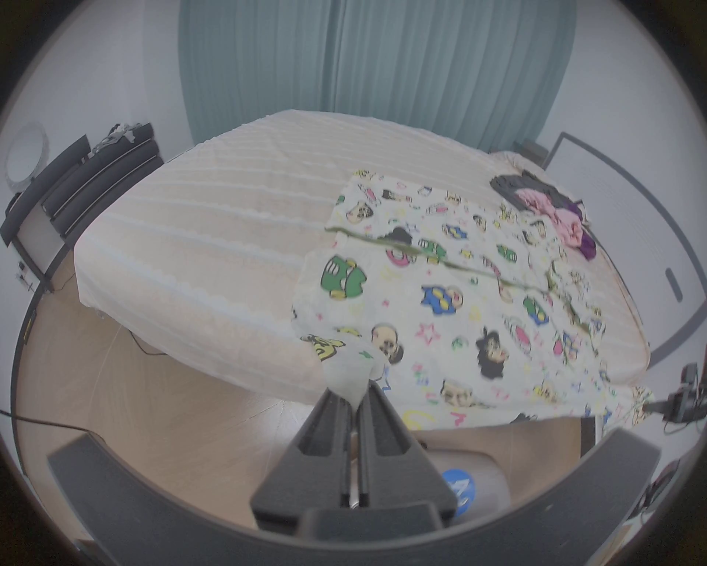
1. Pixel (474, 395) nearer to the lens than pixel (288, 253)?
yes
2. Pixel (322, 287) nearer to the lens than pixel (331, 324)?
no
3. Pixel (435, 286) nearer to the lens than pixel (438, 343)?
no
